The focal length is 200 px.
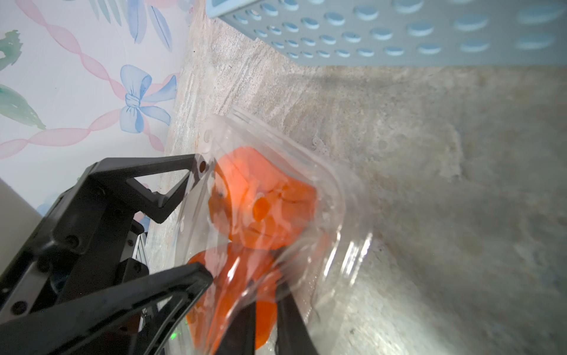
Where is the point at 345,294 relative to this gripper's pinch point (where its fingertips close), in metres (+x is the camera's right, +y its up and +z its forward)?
(0.039, -0.013, 0.020)

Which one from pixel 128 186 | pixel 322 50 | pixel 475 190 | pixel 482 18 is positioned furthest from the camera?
pixel 128 186

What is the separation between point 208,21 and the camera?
1.100 ft

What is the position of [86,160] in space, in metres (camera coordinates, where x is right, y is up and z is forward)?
(-0.408, 0.034, 0.426)

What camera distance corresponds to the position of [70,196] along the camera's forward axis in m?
0.127

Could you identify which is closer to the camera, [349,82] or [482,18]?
[482,18]

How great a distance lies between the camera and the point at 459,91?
86mm

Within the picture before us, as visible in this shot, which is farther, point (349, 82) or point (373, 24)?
point (349, 82)

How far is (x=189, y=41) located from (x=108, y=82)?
0.613 feet

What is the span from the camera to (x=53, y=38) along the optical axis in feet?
1.173

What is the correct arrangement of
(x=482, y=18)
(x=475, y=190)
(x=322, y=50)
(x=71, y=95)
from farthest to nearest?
(x=71, y=95) > (x=322, y=50) > (x=475, y=190) > (x=482, y=18)

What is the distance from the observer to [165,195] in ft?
0.558

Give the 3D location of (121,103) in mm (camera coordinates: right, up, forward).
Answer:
(-336, 151, 433)

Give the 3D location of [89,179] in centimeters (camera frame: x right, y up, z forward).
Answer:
(-12.8, -0.1, 13.6)

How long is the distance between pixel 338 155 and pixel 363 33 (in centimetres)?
6.0

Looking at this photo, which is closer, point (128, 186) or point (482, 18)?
point (482, 18)

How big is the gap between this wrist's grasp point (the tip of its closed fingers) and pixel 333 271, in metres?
0.042

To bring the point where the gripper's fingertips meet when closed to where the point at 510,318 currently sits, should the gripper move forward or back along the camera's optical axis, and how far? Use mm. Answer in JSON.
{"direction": "back", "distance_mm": 24}

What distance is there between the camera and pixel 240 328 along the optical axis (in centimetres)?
6.3

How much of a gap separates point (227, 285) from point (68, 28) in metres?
0.549

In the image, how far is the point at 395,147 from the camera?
4.04 inches

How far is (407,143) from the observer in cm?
9.9

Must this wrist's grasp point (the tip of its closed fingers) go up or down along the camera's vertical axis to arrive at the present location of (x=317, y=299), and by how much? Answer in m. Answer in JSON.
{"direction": "down", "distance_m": 0.022}

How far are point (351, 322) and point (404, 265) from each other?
0.143ft

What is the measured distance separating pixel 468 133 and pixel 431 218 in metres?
0.036

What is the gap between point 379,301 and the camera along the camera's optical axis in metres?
0.102

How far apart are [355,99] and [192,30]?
42.9cm
